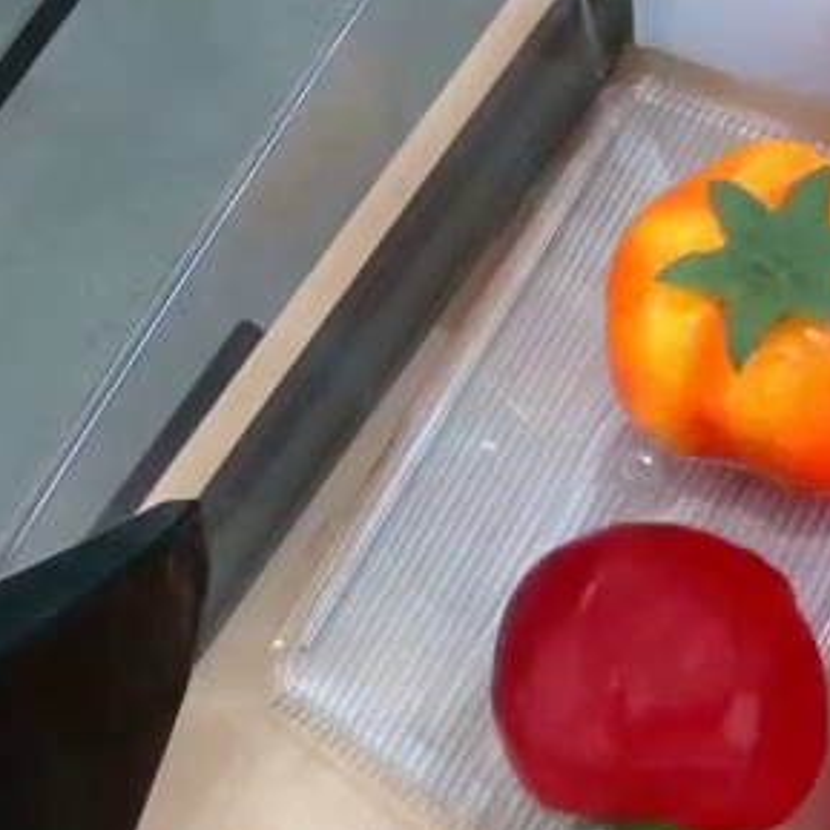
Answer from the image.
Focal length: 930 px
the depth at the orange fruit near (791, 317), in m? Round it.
0.18
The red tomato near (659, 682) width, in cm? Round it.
6
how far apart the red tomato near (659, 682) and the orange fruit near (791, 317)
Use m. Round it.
0.07
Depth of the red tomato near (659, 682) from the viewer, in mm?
169
